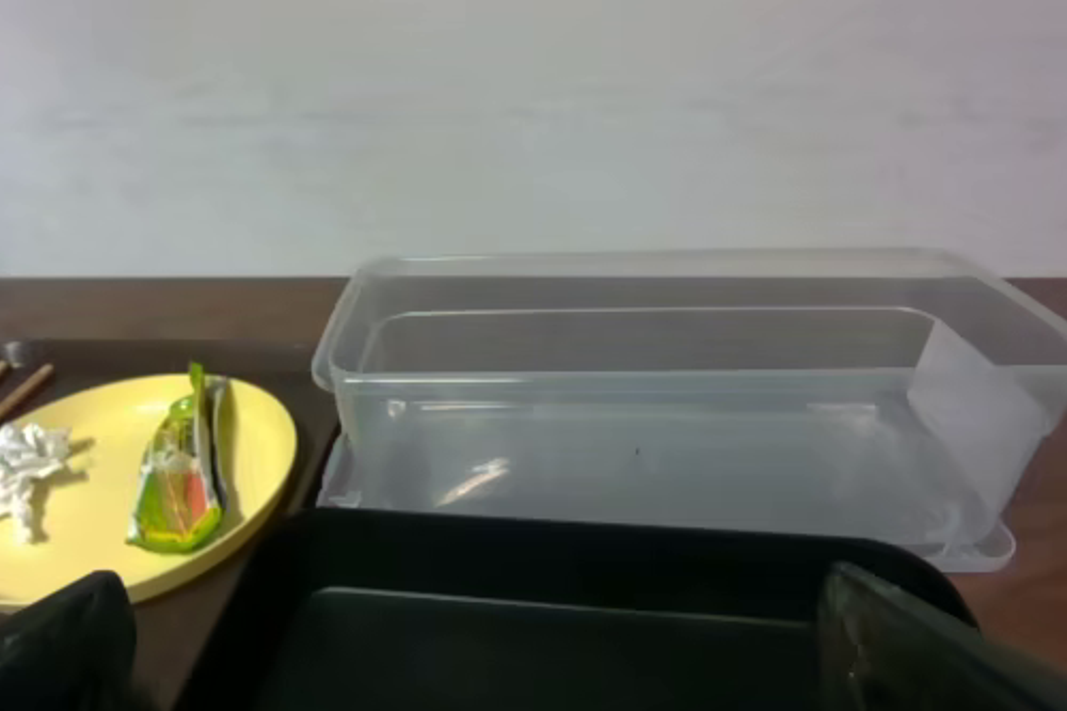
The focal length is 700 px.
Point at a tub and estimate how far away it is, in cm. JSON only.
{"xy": [679, 391], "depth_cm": 34.2}
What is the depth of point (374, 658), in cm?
27.8
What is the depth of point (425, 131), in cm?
55.6
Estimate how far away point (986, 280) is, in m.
0.355
